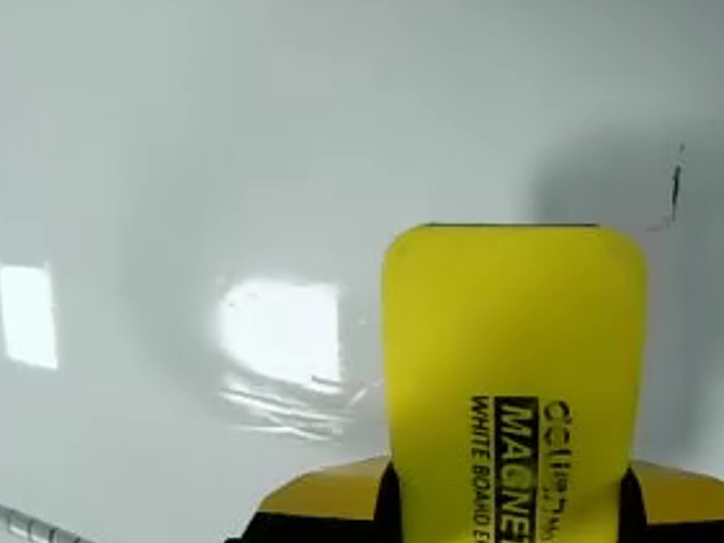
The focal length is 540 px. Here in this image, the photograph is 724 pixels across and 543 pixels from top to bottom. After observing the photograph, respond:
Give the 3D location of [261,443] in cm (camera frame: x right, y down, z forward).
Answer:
(-4.2, 6.6, 20.3)

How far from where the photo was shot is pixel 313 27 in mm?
176

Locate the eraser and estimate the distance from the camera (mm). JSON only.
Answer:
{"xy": [519, 428], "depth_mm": 91}

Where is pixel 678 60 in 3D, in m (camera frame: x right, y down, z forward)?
(0.096, -0.067, 0.139)

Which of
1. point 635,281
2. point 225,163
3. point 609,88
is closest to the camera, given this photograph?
point 635,281

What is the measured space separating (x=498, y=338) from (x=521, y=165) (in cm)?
8.6

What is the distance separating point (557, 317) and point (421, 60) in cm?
11.0

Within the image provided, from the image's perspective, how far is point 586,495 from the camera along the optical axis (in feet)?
0.290

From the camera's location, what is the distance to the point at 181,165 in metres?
0.198

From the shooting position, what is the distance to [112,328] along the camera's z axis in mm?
220

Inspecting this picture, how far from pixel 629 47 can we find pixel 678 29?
18 millimetres

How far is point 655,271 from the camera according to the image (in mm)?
151

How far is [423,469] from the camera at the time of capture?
3.80 inches

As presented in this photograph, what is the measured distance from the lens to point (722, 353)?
0.146 m

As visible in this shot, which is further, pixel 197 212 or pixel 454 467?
pixel 197 212

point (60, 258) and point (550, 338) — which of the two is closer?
point (550, 338)

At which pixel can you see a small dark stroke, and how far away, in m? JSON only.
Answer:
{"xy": [676, 181], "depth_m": 0.145}

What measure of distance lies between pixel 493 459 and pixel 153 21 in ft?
0.673

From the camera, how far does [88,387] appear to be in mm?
231
